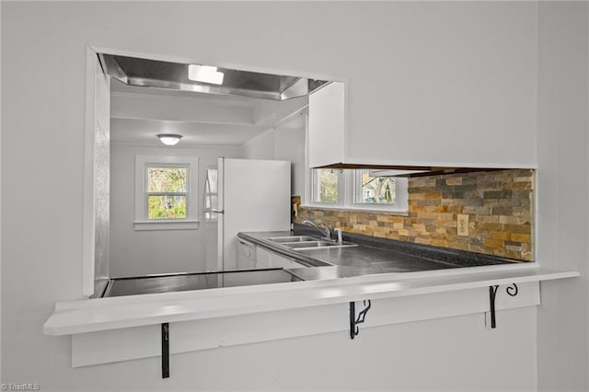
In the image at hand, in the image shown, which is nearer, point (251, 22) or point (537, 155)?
point (251, 22)

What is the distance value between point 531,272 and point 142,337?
1.48 metres

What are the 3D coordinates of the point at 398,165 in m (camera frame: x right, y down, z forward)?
(0.40, -0.12, 1.55)

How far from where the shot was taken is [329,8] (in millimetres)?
1451

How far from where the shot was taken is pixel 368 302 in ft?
4.94

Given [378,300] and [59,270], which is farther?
[378,300]

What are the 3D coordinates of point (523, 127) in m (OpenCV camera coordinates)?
(0.98, -0.29, 1.76)

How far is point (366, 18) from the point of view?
1494mm

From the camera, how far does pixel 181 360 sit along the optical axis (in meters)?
1.29

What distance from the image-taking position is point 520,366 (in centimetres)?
182

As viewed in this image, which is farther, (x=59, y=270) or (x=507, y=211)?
(x=507, y=211)

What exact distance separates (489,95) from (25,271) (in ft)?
5.72

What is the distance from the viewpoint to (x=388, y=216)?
8.50 feet

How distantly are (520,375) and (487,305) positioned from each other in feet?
1.28

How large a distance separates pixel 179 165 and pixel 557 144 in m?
5.09

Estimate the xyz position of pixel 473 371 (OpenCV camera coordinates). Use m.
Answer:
(0.75, 0.74, 1.72)

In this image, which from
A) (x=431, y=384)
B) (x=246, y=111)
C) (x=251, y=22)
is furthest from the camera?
(x=246, y=111)

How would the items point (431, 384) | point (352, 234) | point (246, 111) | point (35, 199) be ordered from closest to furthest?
point (35, 199)
point (431, 384)
point (352, 234)
point (246, 111)

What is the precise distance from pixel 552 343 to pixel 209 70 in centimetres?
185

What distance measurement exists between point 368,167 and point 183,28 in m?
0.94

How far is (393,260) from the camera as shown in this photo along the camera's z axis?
2131mm

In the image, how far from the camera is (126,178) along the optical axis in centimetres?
572

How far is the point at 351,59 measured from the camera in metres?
1.46
